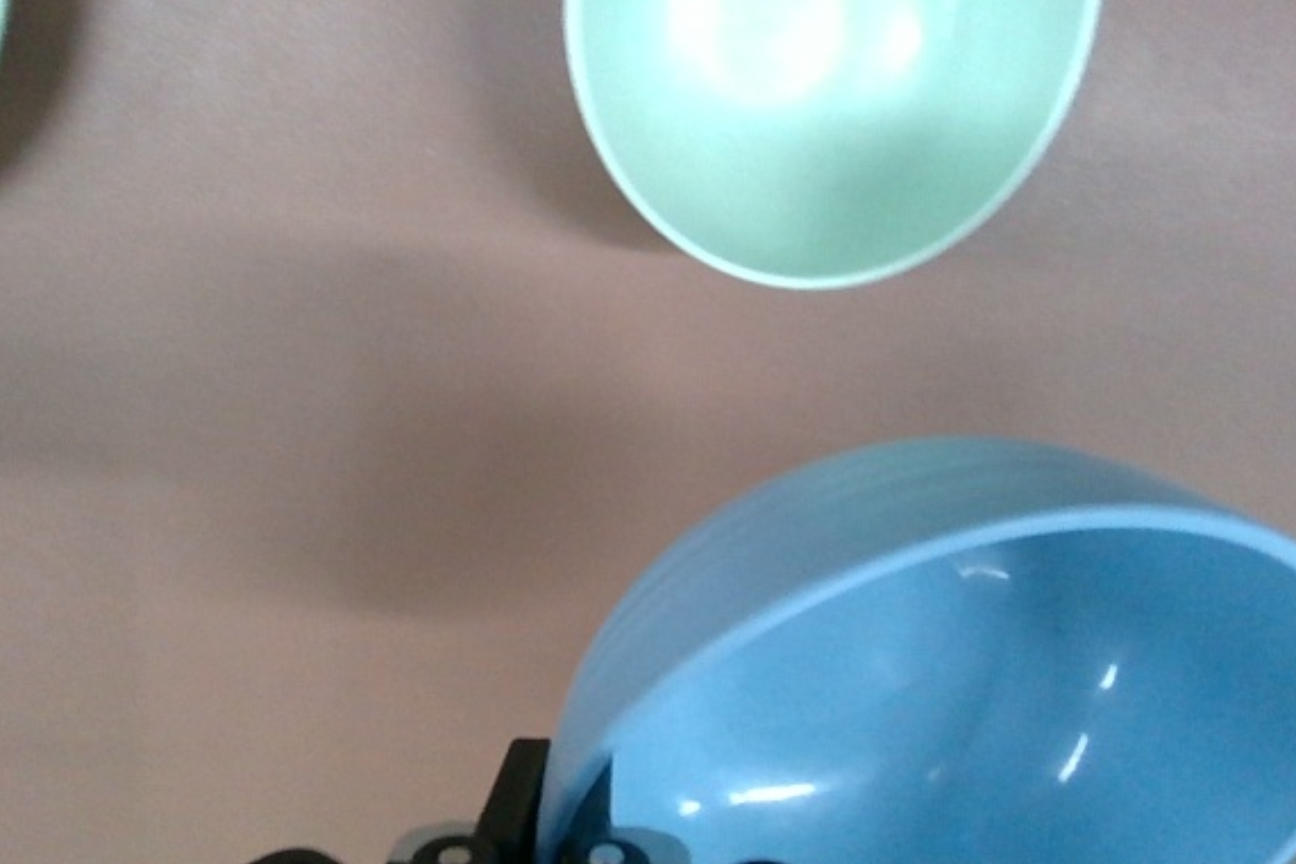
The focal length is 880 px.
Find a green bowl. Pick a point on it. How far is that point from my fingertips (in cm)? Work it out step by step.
Where the fingertips would meet: pixel (555, 822), depth ≈ 16.4 cm
Green bowl: pixel (813, 107), depth ≈ 26.7 cm
Ahead = object depth − fingertip depth = 26.7 − 16.4 = 10.3 cm
Right of the fingertips ≈ 7.2 cm
Down from the fingertips ≈ -17.9 cm
Straight-line distance = √(ahead² + right² + down²) = √(10.3² + 7.2² + (-17.9)²) = 21.9 cm
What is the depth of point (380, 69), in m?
0.264
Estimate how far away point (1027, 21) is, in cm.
23.9
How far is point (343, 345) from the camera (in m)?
0.297
